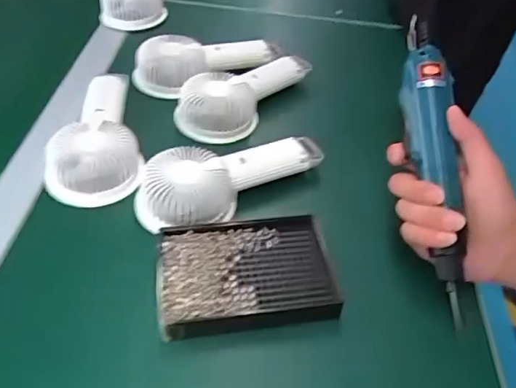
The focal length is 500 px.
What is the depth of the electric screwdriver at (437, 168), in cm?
41.6
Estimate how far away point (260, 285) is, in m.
0.395
